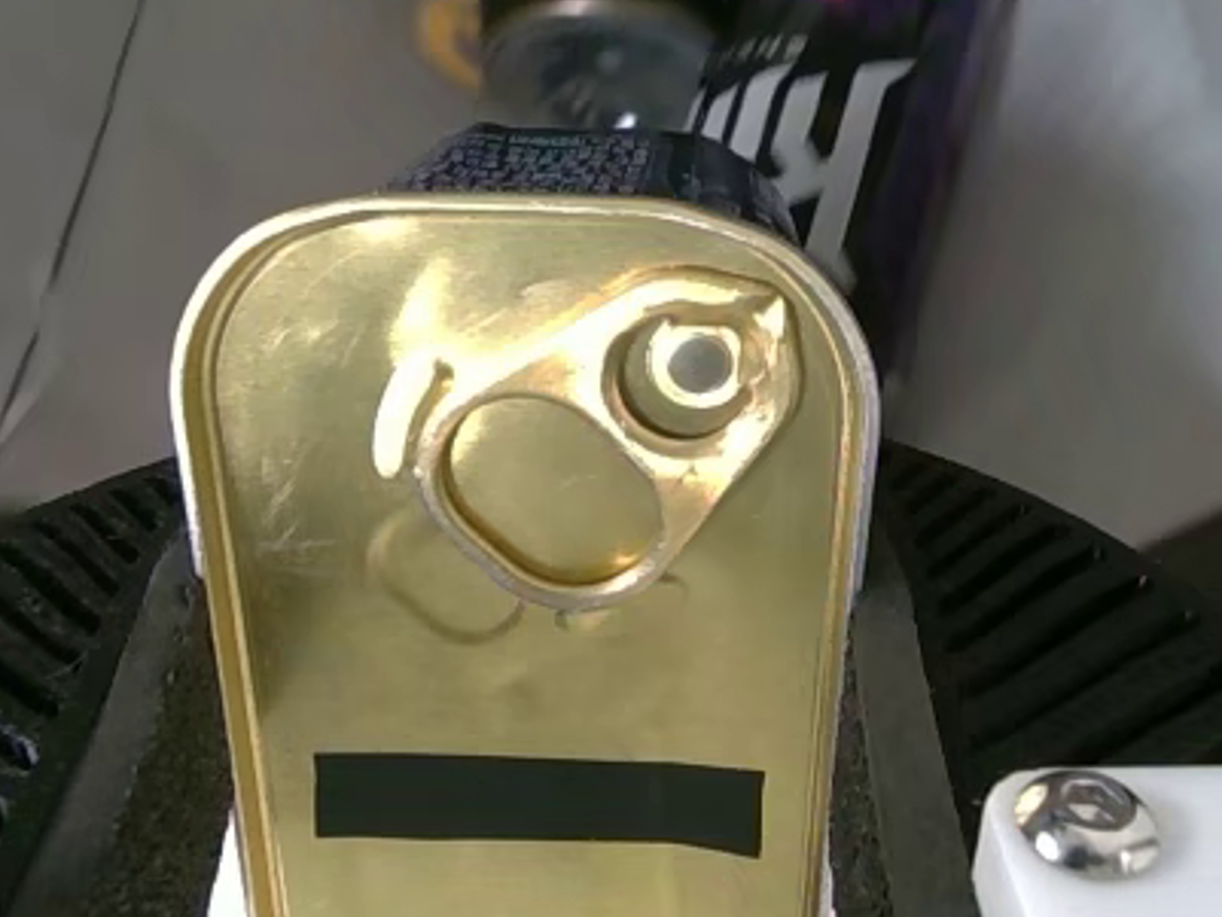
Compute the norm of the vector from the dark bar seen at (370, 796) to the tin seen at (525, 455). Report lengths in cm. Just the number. 3.4
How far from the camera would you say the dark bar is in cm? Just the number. 10.2
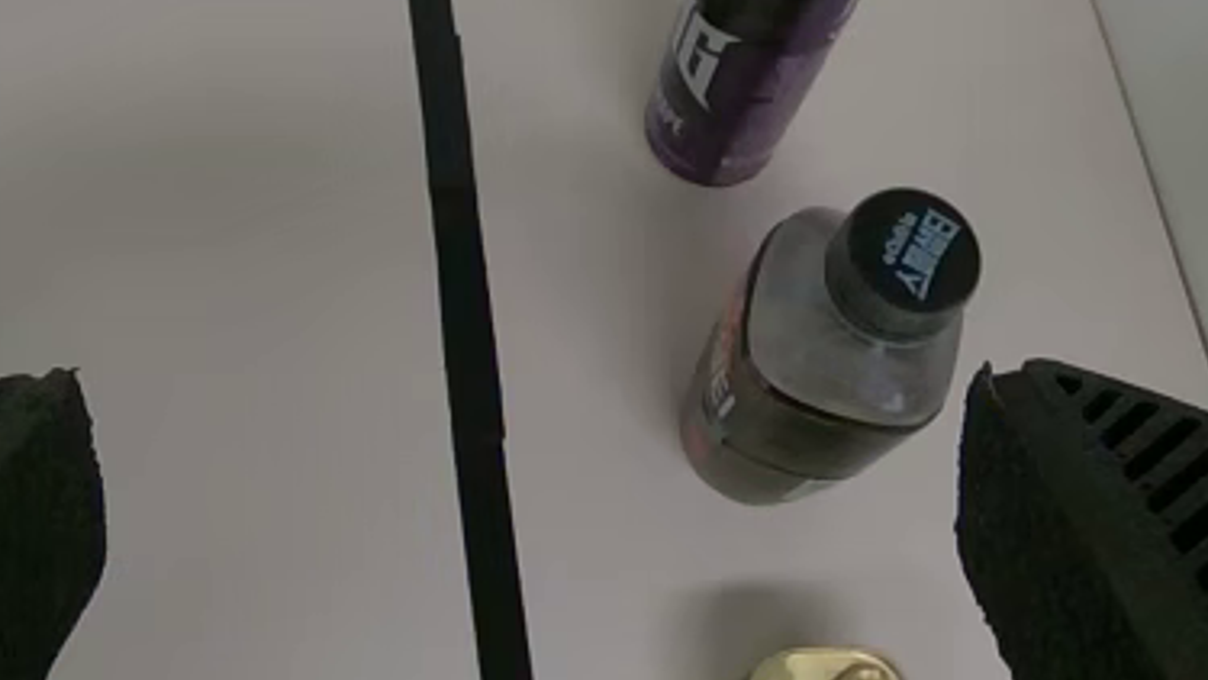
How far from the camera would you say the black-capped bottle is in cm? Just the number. 36.3
